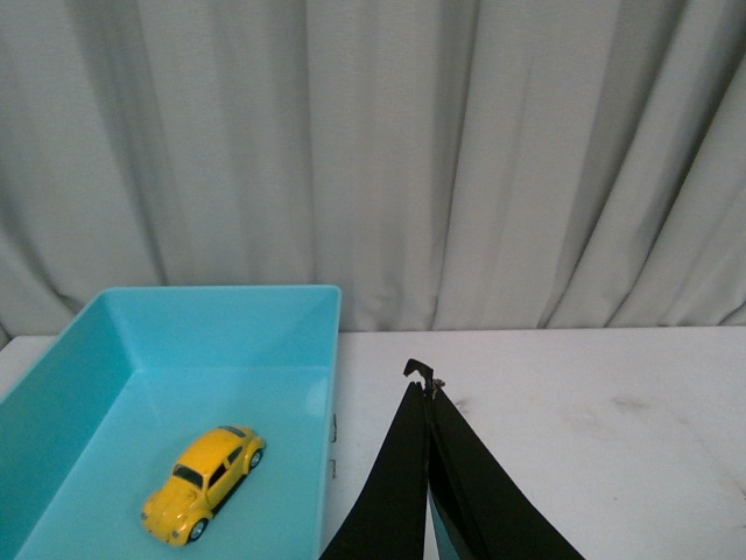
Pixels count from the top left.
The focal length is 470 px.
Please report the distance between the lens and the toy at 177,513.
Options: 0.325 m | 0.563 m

0.325 m

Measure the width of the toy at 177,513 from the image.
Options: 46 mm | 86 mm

46 mm

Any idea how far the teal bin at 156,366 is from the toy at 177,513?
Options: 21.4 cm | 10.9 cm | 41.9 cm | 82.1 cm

21.4 cm

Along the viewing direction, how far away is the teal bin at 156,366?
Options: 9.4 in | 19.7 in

19.7 in

